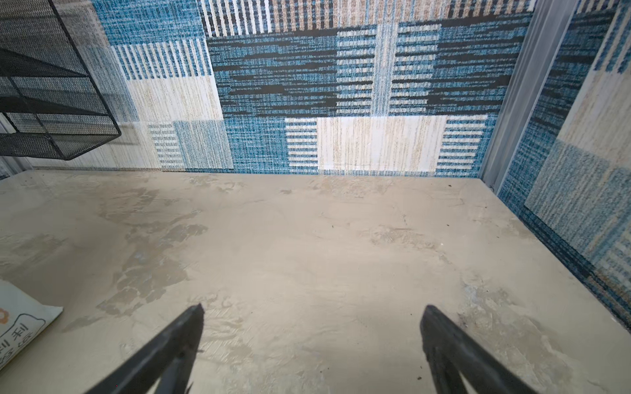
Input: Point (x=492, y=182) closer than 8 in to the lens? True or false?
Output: false
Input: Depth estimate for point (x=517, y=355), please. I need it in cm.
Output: 18.9 cm
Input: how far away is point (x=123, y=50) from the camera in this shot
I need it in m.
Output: 0.458 m
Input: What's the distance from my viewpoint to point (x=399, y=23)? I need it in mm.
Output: 372 mm
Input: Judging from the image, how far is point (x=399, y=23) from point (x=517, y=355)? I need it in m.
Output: 0.439 m
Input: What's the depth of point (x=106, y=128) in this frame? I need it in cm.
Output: 50.2 cm
